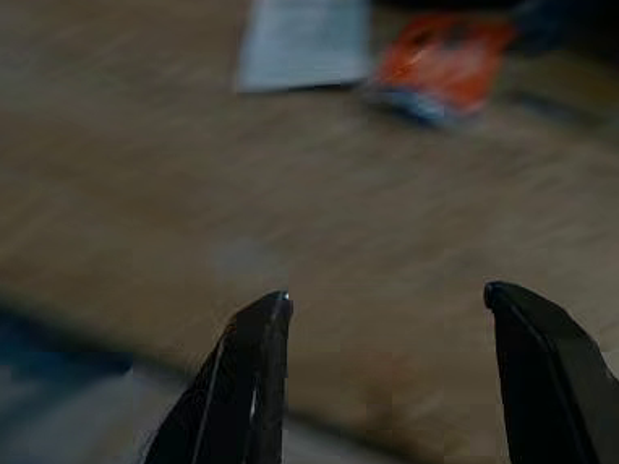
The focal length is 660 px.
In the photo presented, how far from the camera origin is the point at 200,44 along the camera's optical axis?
1.074 feet

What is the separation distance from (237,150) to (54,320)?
0.095 m

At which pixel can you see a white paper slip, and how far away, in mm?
(307, 38), 315 mm

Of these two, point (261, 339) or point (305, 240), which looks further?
point (305, 240)

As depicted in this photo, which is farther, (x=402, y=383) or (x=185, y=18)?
(x=185, y=18)

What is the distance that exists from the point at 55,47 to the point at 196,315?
0.198m

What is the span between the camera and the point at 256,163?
0.245 metres

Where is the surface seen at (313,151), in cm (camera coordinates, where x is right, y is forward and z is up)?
(0.1, 25.2, 3.1)

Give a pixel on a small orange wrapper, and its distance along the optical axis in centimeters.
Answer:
(446, 62), 29.7 centimeters

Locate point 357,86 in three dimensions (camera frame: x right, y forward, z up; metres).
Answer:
(0.021, 0.291, 0.064)

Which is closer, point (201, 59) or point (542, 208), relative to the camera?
point (542, 208)

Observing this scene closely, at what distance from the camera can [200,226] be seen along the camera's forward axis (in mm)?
216

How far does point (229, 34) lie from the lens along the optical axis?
337 millimetres

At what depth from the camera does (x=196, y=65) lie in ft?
1.009

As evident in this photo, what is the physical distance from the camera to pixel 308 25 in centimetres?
32.4

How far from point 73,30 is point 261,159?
0.511 ft

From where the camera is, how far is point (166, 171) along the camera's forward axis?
240 mm

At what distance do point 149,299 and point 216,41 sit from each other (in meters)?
0.179

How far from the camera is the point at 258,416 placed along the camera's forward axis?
0.259ft
